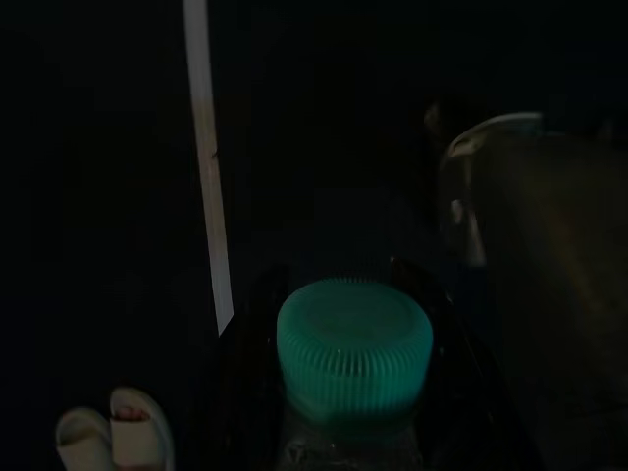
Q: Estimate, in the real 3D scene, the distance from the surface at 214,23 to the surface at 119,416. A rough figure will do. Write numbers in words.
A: sixty-four centimetres
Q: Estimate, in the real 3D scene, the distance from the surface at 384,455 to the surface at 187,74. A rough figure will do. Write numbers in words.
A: fifty-six centimetres
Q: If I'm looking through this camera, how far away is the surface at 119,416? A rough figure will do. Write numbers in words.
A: sixty-eight centimetres
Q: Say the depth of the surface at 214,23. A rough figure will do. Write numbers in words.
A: fifty-one centimetres
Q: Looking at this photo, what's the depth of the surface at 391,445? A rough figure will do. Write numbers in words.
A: six centimetres
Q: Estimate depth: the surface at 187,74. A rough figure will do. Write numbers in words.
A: fifty-three centimetres
